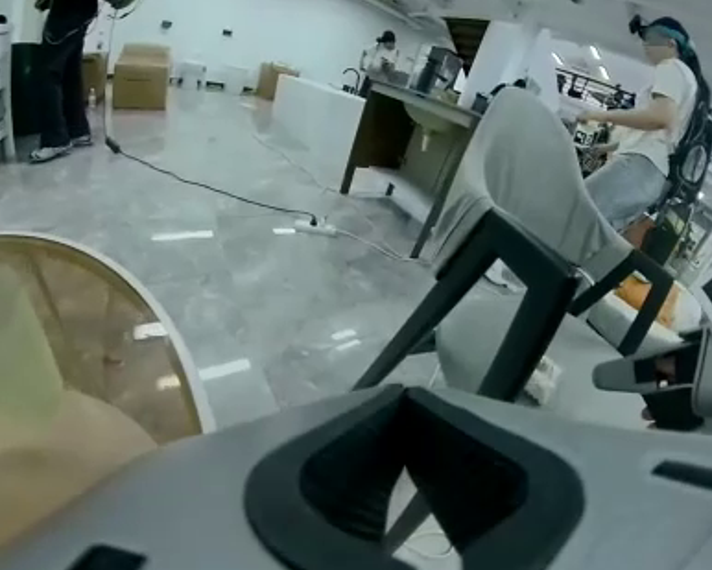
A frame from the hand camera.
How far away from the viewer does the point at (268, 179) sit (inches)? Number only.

67.2

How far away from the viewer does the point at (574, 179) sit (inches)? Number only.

17.9

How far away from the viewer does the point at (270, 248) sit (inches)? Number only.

45.9

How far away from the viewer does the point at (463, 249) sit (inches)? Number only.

10.8

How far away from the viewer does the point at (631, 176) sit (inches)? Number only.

31.9

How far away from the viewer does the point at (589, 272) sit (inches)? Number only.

19.5

